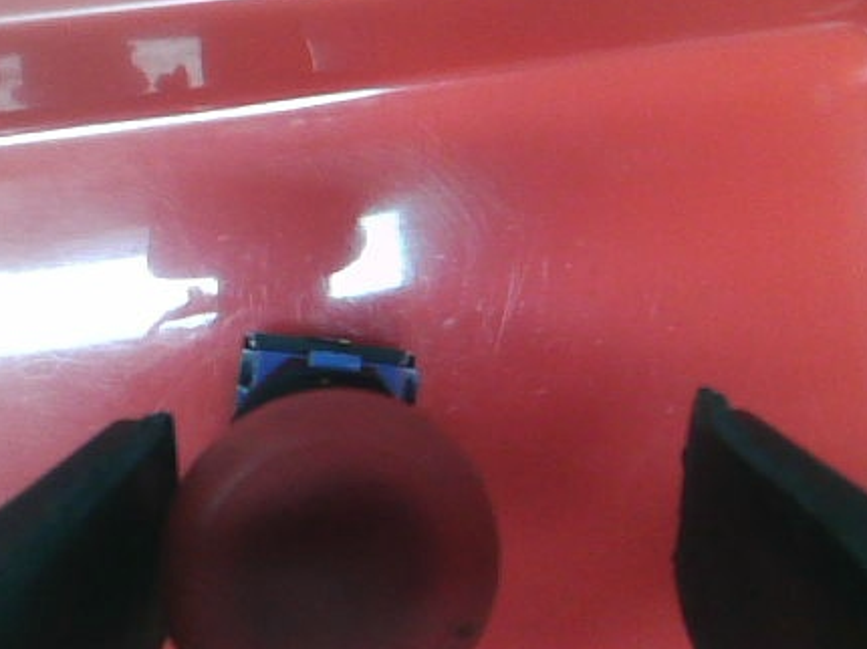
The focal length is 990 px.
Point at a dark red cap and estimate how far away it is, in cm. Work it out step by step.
Pixel: (331, 567)
Edges: (166, 561), (497, 561)
Span in the image = 497 − 166 = 331 px
True span ≈ 3.7 cm
Depth = focal length × true span ÷ span in the image = 990 × 3.7 ÷ 331 = 11.1 cm
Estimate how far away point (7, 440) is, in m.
0.177
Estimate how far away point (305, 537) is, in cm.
10.9
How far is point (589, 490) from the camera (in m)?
0.194
